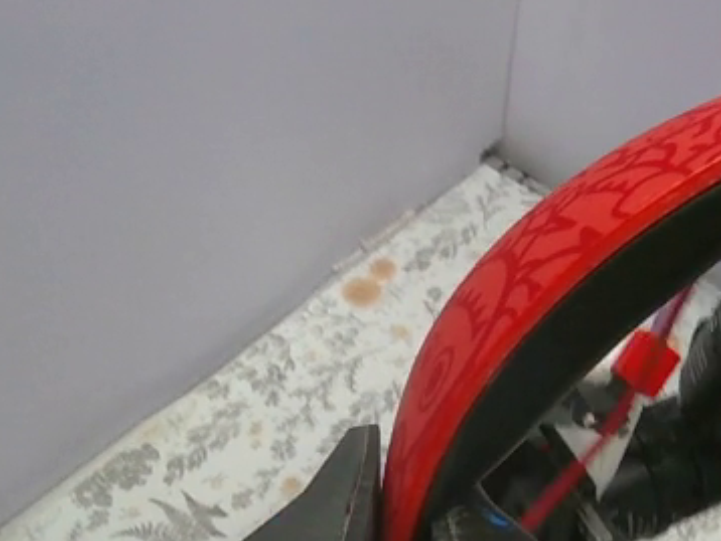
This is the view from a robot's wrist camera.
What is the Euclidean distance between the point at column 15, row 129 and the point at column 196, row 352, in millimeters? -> 302
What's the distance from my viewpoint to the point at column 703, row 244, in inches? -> 3.9
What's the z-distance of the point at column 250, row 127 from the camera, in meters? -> 0.686
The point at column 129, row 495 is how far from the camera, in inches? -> 27.0
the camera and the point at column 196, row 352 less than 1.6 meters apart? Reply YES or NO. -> YES
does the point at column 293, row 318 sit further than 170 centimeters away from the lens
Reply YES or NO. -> NO
